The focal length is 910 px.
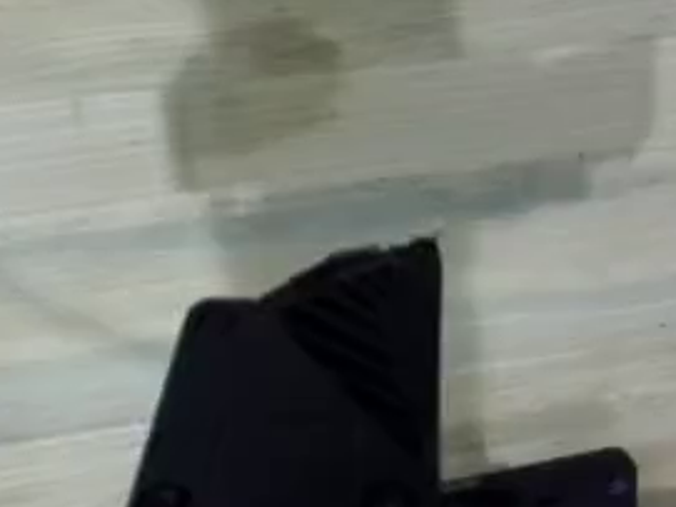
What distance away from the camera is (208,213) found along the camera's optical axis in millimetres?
362

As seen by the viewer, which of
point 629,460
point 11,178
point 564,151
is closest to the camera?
point 11,178

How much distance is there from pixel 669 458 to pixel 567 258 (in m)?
0.128

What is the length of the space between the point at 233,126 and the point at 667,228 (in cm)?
19.5

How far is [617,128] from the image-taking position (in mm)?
371

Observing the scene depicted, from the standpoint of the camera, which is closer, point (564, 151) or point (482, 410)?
point (564, 151)

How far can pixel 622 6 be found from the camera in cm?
35.1

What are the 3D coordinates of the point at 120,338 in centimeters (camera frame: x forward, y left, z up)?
(37.8, 8.5, -3.3)

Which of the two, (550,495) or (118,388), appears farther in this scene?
(550,495)

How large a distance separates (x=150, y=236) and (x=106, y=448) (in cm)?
9.6

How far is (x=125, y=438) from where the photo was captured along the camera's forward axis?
39.5 cm

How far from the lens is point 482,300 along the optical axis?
394mm

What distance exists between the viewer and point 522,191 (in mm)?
377

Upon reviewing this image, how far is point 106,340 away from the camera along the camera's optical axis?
0.378 m

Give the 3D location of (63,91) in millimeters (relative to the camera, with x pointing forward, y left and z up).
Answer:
(338, 98, 59)

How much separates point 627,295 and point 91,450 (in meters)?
0.240

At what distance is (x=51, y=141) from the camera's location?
0.344m

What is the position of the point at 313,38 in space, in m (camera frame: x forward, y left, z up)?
(0.341, 0.009, 0.081)

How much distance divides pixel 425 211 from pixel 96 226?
129 mm

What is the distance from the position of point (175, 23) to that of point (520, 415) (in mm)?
230

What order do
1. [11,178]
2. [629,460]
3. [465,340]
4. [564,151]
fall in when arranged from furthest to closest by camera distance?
[629,460] → [465,340] → [564,151] → [11,178]

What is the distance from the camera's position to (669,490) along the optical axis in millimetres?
450

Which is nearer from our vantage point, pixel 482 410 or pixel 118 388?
pixel 118 388
